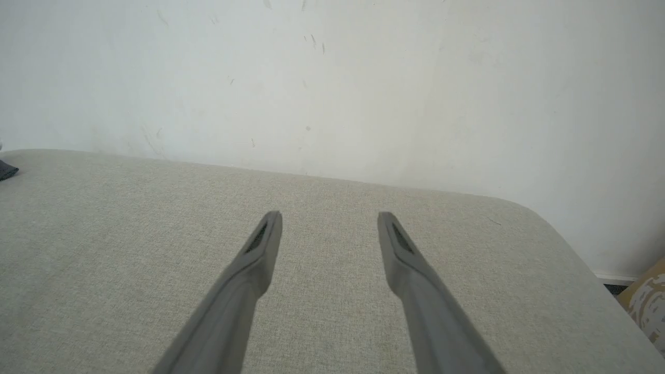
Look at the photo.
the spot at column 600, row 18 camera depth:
361 mm.
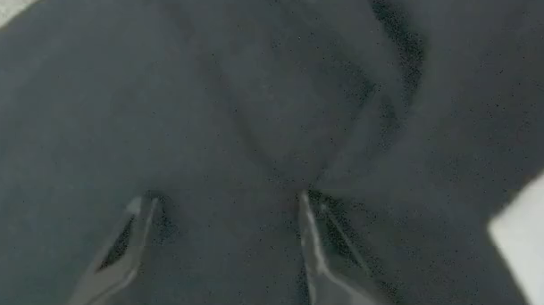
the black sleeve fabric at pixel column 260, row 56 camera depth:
106 mm.
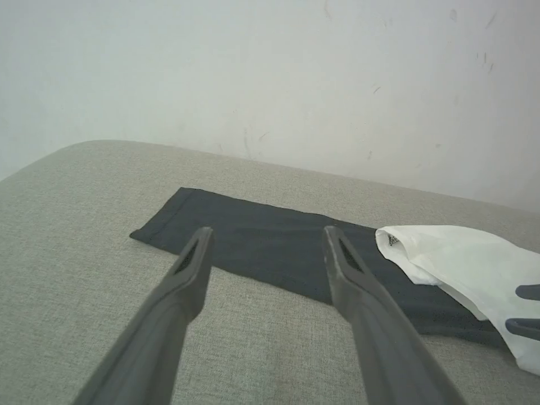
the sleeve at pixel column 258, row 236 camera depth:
282 mm.
